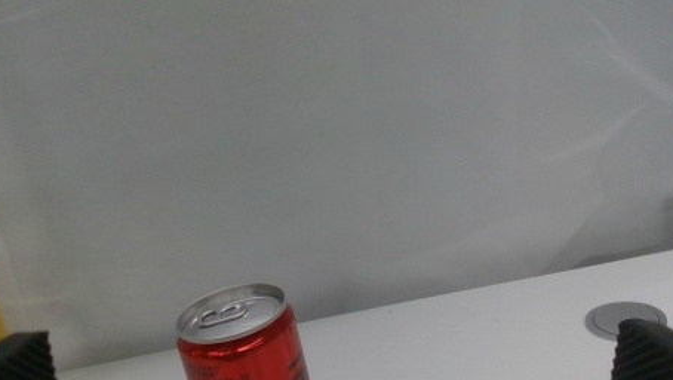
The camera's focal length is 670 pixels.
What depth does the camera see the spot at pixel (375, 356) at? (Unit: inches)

I'd estimate 21.1 in.

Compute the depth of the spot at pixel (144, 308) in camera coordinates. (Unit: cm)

The camera is 61.9 cm from the spot at pixel (144, 308).

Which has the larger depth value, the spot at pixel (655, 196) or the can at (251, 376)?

The spot at pixel (655, 196) is deeper.

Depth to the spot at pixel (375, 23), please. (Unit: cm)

The spot at pixel (375, 23) sits about 56.7 cm away.

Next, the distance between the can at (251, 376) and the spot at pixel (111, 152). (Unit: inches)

About 13.5 in.

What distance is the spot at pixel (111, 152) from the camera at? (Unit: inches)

It's roughly 22.6 in from the lens.

